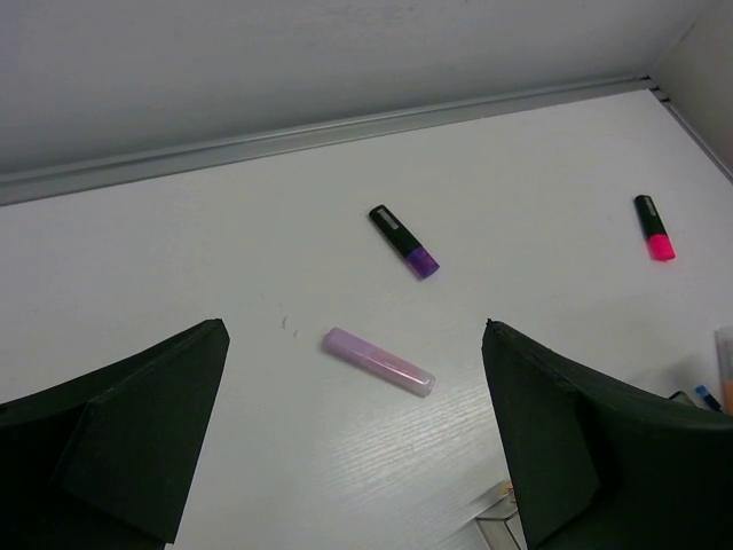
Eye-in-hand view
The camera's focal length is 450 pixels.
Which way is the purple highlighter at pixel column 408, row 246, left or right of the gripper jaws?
Right
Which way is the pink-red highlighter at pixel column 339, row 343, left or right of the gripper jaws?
Left
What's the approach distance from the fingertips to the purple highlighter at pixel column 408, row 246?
280 mm
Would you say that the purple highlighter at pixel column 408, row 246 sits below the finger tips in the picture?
Nope
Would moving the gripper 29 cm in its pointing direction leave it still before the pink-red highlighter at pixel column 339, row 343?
Nope
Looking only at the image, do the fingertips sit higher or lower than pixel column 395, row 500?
Higher
